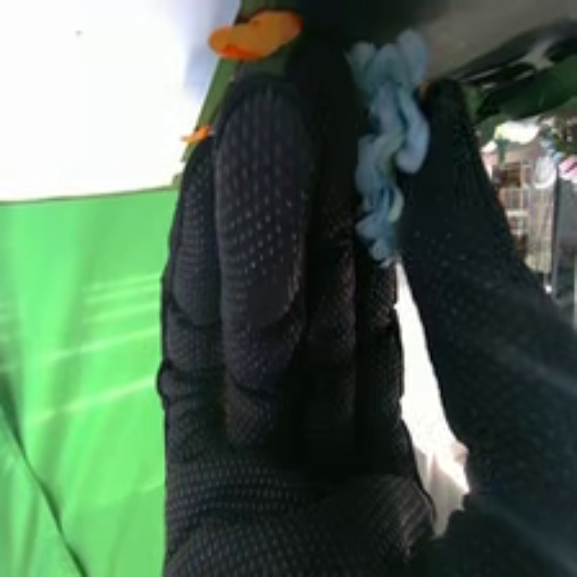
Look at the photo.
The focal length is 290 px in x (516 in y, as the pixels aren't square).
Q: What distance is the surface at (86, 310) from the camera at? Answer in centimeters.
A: 103.0 centimetres
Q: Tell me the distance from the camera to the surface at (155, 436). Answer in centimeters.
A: 114.1 centimetres
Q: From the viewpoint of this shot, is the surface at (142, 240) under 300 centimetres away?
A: yes
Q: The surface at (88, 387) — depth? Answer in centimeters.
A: 103.9 centimetres
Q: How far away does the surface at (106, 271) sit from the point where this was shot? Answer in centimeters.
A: 105.0 centimetres
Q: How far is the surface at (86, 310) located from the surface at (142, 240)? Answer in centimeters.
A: 23.3 centimetres
